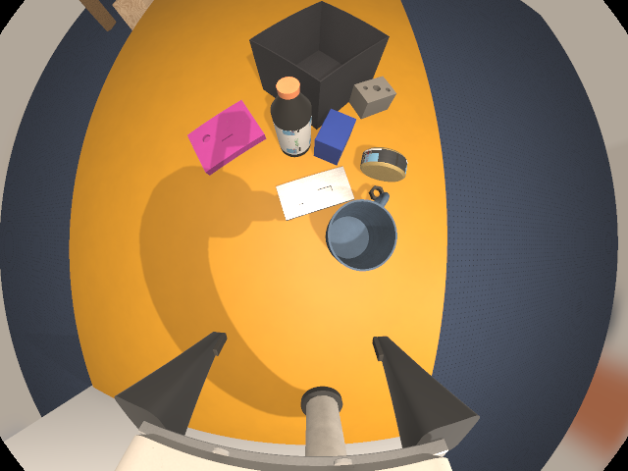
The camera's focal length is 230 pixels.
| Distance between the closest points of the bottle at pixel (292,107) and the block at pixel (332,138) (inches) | 0.6 inches |
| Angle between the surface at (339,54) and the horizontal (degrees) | 90° |
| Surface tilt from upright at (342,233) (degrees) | 90° |
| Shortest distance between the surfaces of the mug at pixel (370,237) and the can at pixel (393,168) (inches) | 1.7 inches |
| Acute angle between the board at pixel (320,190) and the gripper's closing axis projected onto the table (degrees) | 18° |
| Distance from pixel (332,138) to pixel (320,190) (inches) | 4.2 inches |
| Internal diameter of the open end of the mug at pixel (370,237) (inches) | 3.6 inches |
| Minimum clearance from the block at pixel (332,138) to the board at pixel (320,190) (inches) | 0.3 inches |
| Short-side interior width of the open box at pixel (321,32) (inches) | 6.3 inches |
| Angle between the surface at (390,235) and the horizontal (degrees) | 89° |
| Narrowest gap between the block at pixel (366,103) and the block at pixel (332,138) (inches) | 2.1 inches |
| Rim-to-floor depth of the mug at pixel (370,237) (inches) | 4.7 inches |
